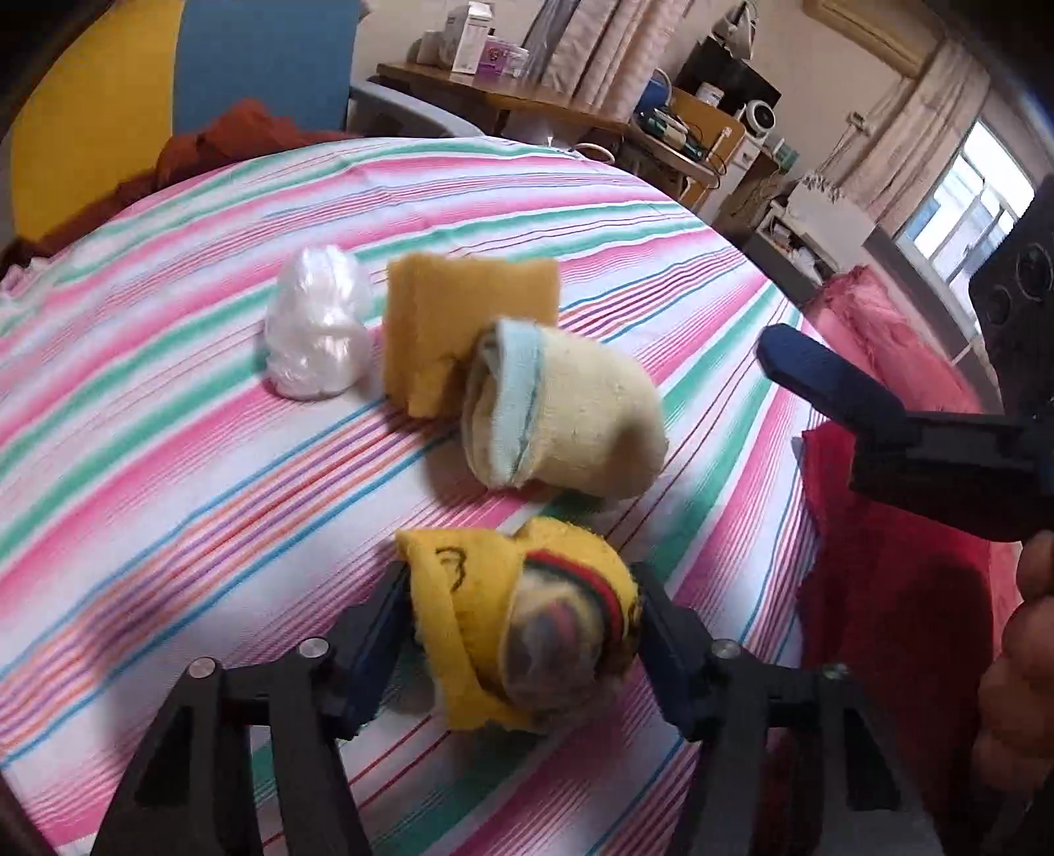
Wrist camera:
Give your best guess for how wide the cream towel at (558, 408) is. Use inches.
The cream towel at (558, 408): about 2.8 in.
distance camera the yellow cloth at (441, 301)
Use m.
It's roughly 0.127 m from the lens.
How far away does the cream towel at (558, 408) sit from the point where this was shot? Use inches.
I'd say 4.9 in.
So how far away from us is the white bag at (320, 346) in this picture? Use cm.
About 14.0 cm.
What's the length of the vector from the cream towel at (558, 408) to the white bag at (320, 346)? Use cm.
Just about 9.5 cm.
